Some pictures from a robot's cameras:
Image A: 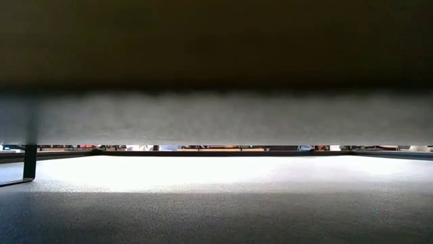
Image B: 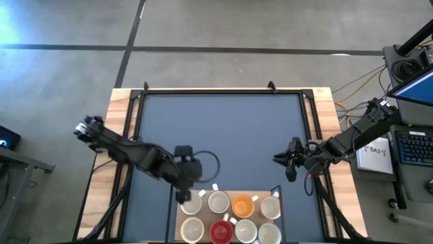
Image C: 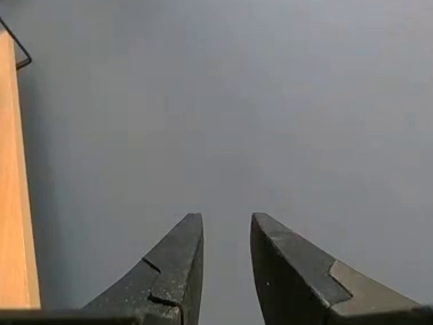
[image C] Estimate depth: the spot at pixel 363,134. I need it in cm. About 28.1 cm.
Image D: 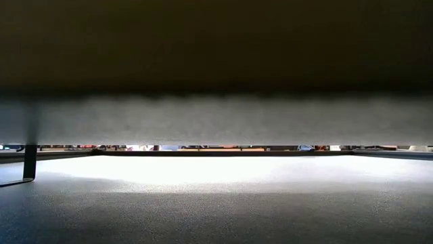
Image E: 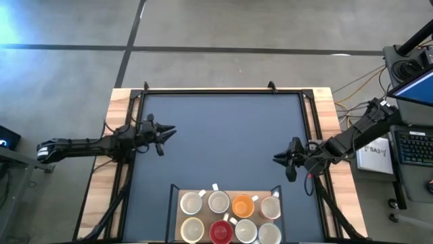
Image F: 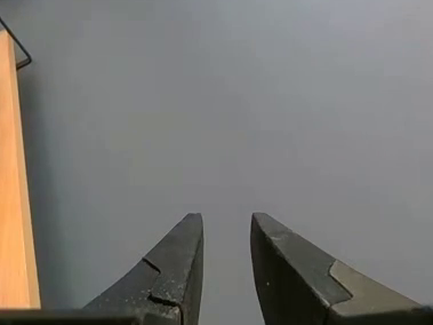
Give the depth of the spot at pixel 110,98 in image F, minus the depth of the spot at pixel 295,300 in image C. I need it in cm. 31.1 cm.
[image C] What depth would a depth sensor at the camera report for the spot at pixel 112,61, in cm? About 42.6 cm.
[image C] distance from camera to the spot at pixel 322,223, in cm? About 25.0 cm.
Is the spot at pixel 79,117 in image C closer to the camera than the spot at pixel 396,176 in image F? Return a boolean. False
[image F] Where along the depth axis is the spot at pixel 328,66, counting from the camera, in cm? About 33.0 cm.
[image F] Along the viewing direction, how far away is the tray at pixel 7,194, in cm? About 26.1 cm.
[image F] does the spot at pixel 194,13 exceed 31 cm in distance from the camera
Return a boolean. True
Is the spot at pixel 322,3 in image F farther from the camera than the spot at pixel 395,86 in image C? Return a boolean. True
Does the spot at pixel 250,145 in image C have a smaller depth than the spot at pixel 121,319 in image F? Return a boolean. False
